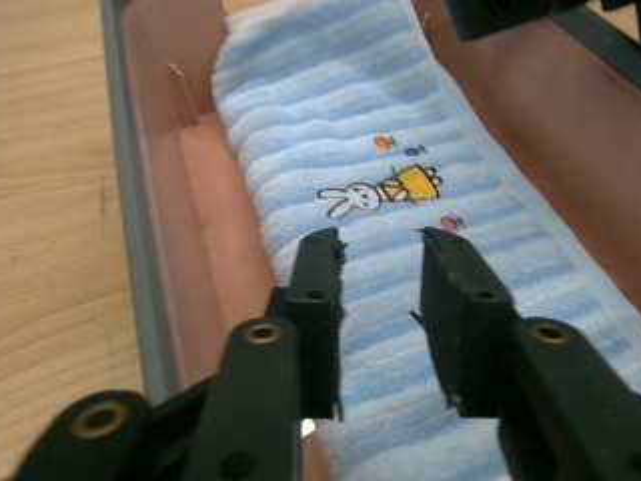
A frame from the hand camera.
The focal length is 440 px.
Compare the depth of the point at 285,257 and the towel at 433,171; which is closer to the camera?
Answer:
The point at 285,257 is in front.
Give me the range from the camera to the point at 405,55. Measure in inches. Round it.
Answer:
Close to 9 in.
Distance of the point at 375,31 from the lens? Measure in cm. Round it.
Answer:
Approximately 24 cm.
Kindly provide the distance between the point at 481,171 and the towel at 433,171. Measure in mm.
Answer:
My estimate is 24 mm.
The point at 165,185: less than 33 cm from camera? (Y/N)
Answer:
Y.
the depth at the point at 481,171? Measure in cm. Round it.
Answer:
Around 21 cm.
